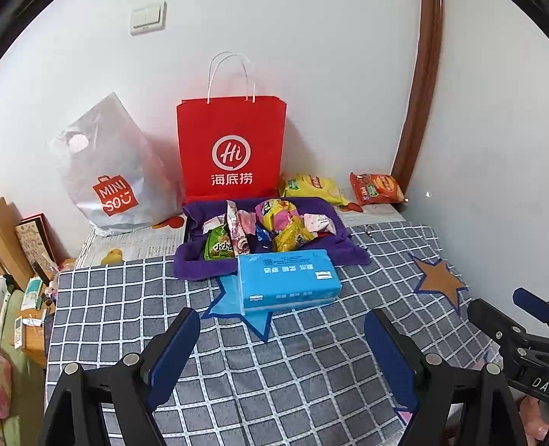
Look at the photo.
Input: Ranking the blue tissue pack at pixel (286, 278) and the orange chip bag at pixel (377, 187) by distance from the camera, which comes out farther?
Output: orange chip bag
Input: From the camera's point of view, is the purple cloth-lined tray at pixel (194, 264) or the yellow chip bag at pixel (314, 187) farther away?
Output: yellow chip bag
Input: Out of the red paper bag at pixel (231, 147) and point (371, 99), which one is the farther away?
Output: point (371, 99)
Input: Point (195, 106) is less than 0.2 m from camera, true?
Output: No.
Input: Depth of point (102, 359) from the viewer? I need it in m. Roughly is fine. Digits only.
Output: 0.24
